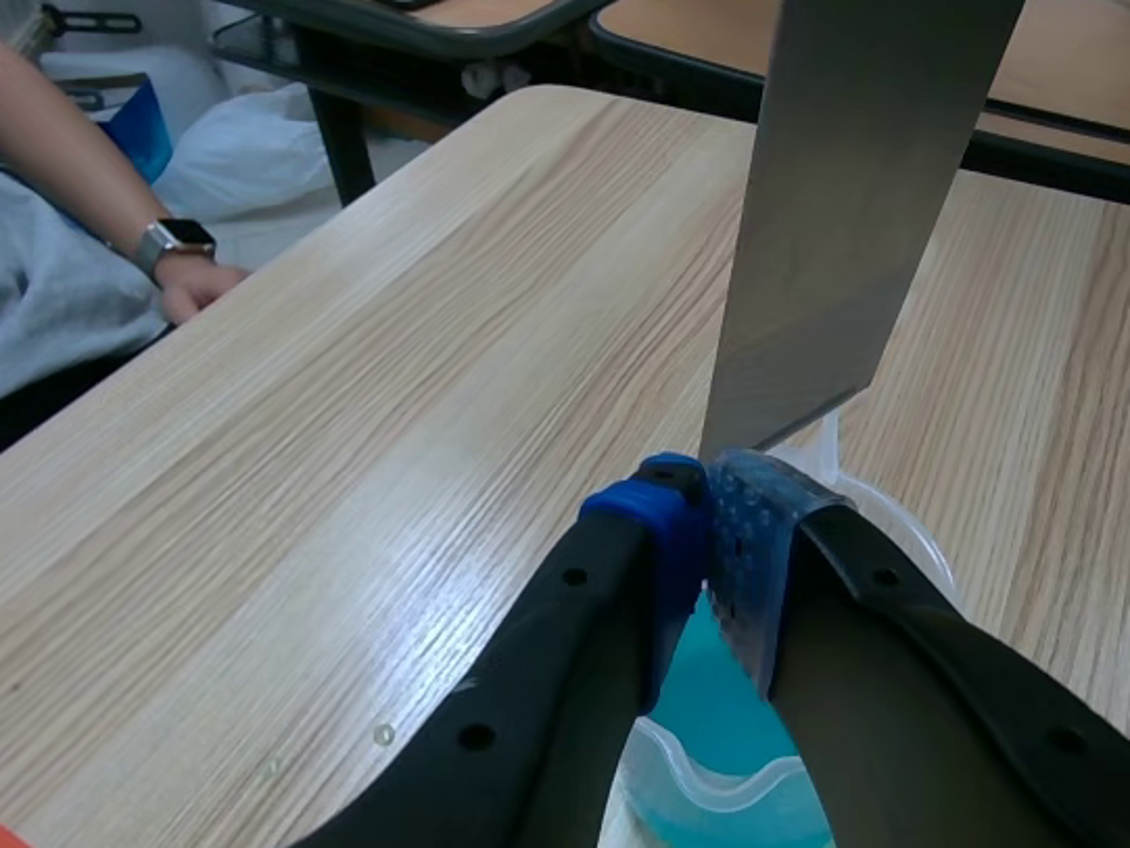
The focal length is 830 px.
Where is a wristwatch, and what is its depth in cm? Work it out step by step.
Location: (168, 234)
Edge pixels: (134, 255), (206, 232)
Span in pixels = √((206 - 134)² + (255 - 232)²) = 76 px
Real span ≈ 6.0 cm
Distance = focal length × real span / span in pixels = 830 × 6.0 / 76 = 65.5 cm
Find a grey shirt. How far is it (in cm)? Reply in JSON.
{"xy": [57, 301], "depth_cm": 57.5}
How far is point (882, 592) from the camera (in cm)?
8.6
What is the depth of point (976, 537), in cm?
31.3
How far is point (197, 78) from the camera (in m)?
1.884
